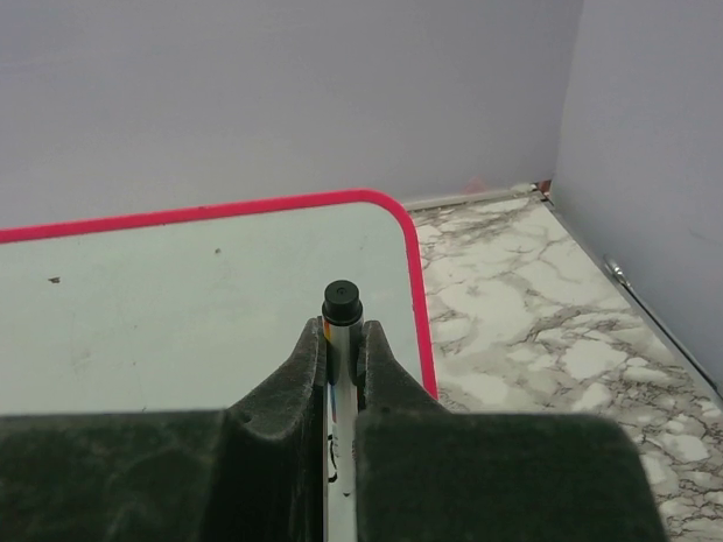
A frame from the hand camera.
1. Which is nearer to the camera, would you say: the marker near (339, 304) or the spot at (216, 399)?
the marker near (339, 304)
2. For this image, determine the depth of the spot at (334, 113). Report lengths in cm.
roughly 55.6cm
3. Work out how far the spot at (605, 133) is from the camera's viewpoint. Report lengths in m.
roughly 0.515m
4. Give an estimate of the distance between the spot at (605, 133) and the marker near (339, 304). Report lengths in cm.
roughly 51.9cm
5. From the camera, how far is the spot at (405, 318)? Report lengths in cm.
roughly 19.4cm
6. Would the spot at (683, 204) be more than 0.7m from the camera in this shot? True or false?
false
